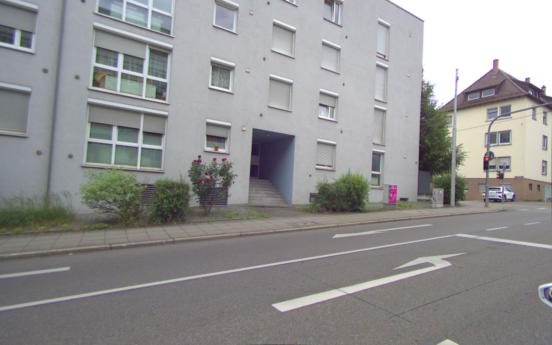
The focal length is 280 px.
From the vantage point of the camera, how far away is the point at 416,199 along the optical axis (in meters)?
20.2

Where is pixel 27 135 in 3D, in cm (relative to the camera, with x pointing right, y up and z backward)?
(-841, 127, -949)

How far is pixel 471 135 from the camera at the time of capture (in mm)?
35453

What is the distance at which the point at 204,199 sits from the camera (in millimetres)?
10956

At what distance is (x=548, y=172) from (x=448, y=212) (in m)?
32.7

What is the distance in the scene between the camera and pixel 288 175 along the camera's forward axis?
49.8ft

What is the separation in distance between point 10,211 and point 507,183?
41273 mm

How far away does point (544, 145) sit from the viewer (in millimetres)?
34541

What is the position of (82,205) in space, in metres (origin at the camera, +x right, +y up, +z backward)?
(-7.10, -1.06, -10.27)

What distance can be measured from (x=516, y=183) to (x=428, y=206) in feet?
78.2

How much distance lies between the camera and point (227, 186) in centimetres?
1308

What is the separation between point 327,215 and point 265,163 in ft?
22.9

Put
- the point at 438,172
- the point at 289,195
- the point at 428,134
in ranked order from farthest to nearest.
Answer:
the point at 428,134, the point at 438,172, the point at 289,195

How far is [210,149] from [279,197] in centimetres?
465

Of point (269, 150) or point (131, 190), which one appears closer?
point (131, 190)

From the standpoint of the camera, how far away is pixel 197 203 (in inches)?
488

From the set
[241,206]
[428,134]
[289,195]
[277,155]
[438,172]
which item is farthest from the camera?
[428,134]

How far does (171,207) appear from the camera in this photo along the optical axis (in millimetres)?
9429

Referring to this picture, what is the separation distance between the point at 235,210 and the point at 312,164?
559 cm

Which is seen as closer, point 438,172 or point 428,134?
point 438,172

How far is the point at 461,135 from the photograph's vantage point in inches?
1434

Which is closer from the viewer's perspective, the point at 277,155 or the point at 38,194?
the point at 38,194

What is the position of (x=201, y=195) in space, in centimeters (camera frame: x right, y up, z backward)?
(-295, -76, -1083)
